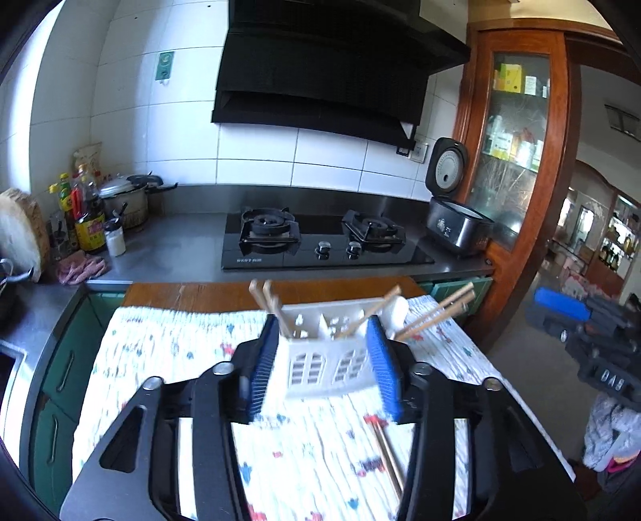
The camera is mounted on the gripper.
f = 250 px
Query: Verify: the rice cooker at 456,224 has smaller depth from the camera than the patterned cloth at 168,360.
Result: No.
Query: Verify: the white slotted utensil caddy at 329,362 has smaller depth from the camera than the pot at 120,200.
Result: Yes.
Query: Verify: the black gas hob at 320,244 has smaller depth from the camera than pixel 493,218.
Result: Yes.
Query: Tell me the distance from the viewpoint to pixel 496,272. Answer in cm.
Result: About 95.9cm from the camera.
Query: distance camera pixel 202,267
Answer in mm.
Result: About 615mm.
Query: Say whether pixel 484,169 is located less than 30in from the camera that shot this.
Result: No.
